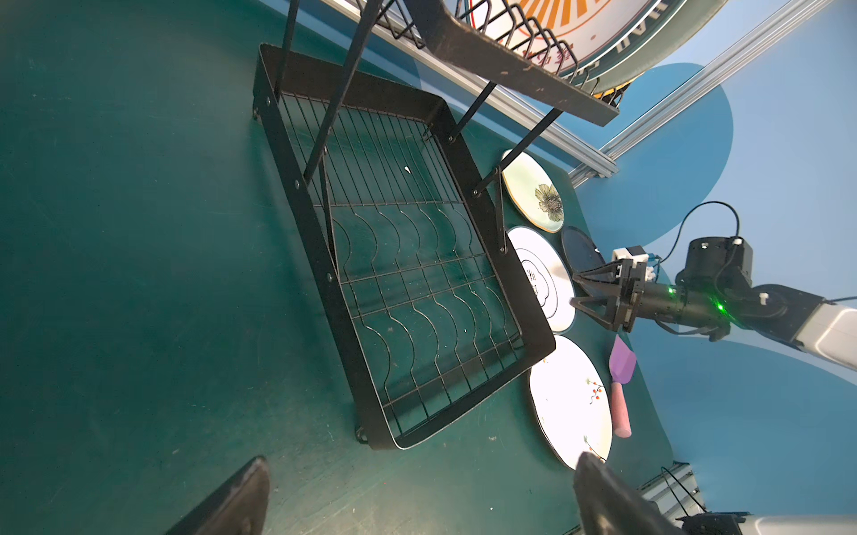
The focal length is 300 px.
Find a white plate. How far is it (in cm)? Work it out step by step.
Pixel: (546, 272)
Edge pixels: (525, 227), (570, 324)
Size in pixels = sqrt((570 - 525)**2 + (324 - 227)**2) = 107 px
Physical size ~ 18.9 cm
Distance = focal length * physical size / size in pixels = 300 * 18.9 / 107 = 53.0 cm
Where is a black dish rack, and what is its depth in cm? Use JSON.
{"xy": [438, 324], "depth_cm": 39.2}
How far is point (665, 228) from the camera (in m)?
0.72
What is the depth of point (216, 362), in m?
0.25
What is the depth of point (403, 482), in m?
0.30
